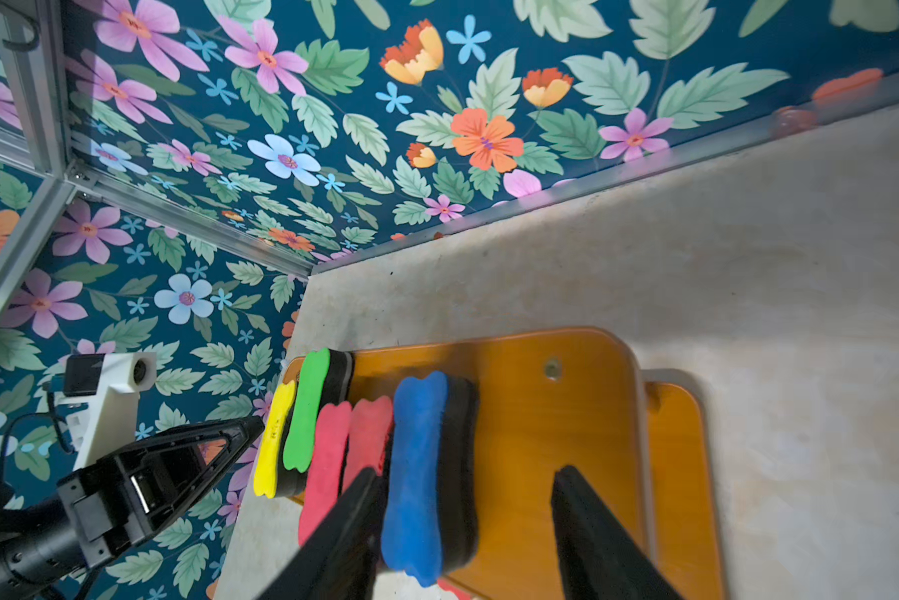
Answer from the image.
**Question:** Which direction along each gripper axis, and how far, to get the fingertips on the blue eraser?
**Answer:** 2cm left, 5cm down, 2cm forward

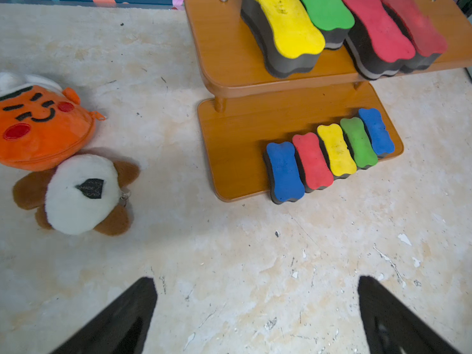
**Question:** Which direction along each gripper axis, and how far, to get the fingertips on the orange plush toy near <29, 126>?
**Answer:** 21cm left, 3cm up, 13cm forward

